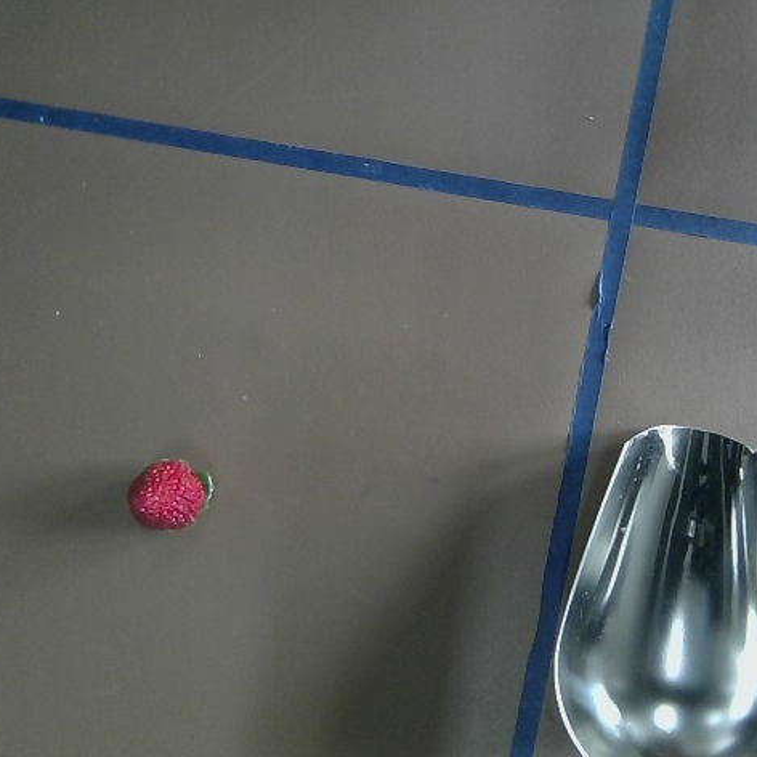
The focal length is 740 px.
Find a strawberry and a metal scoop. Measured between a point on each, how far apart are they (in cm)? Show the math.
Strawberry: at (170, 494), depth ≈ 32.5 cm
Metal scoop: at (680, 611), depth ≈ 31.1 cm
Gap across the image ≈ 22.5 cm
Depth gap = 32.5 − 31.1 = 1.4 cm
Distance = √(gap across the image² + depth gap²) = √(22.5² + 1.4²) = 22.5 cm
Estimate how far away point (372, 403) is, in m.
0.347
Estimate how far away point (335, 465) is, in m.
0.346
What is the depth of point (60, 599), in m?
0.350
